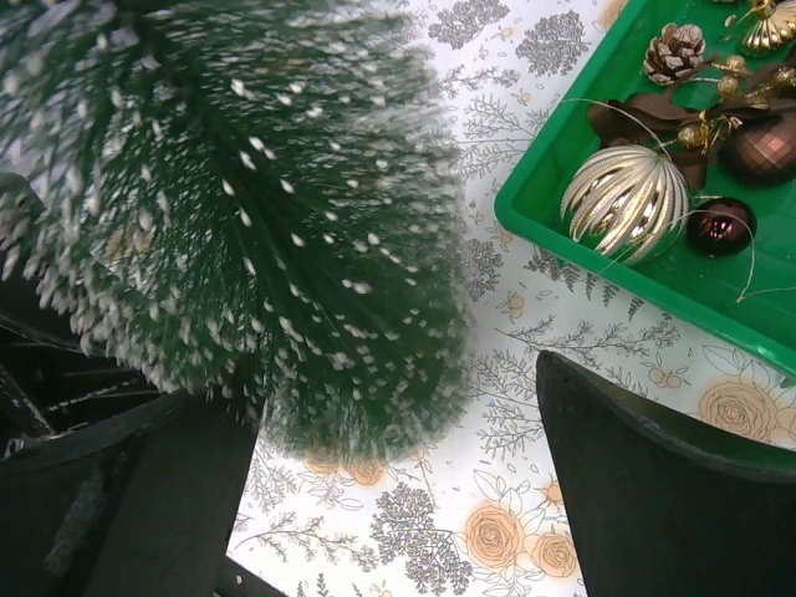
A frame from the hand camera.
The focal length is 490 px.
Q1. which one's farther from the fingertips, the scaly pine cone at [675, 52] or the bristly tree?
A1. the scaly pine cone

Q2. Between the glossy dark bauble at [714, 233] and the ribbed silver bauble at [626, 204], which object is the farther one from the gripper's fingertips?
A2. the glossy dark bauble

